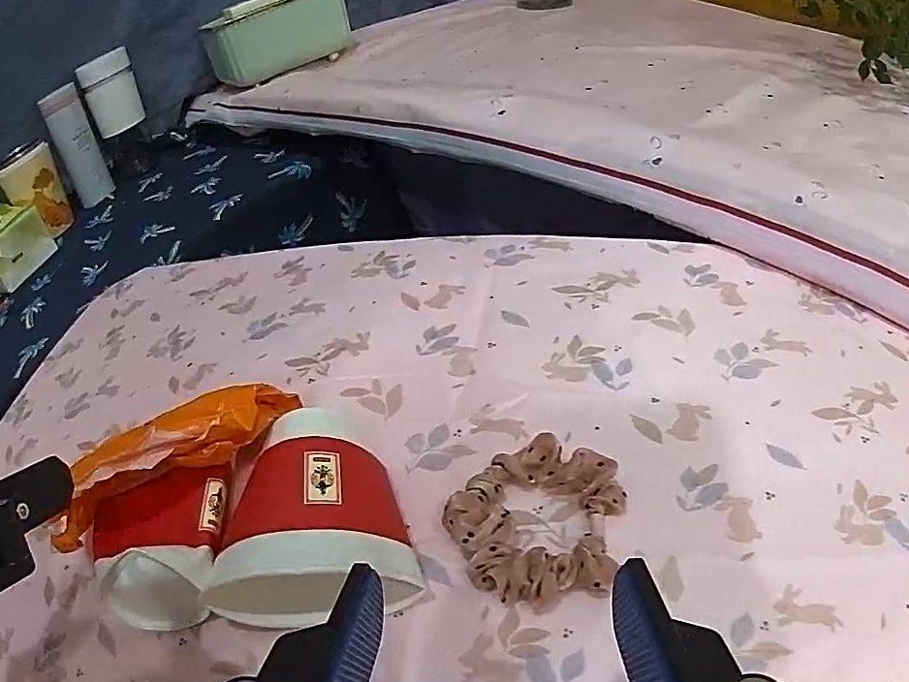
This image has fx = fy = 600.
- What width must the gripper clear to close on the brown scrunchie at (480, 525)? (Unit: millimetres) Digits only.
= 70
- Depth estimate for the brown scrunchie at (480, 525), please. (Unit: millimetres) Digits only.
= 234
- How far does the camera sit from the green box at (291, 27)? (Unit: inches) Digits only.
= 24.9
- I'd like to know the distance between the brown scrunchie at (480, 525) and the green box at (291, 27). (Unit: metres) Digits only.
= 0.746
